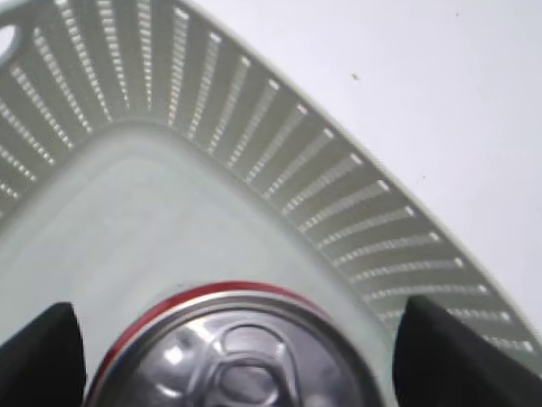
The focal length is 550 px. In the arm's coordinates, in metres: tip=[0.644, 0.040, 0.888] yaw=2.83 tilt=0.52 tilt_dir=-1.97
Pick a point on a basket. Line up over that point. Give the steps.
Basket: pixel (129, 161)
Spot straight below the gripper: (226, 313)
Gap right in the picture ≈ -0.041 m
Gap up in the picture ≈ 0.065 m
Picture right, in the arm's axes = (cos(yaw), sin(yaw)) = (cos(2.83), sin(2.83)) = (-0.952, 0.307)
Picture up, in the arm's axes = (-sin(yaw), cos(yaw)) = (-0.307, -0.952)
Move = gap right × picture right + gap up × picture up = -0.041 × (-0.952, 0.307) + 0.065 × (-0.307, -0.952) = (0.019, -0.074) m
Goal = tip + move = (0.644, 0.040) + (0.019, -0.074) = (0.663, -0.034) m
Length of the move = √(0.019² + (-0.074)²) = 0.076 m
Already lined up (within 0.02 m)? 0.076 ≥ 0.02, so no
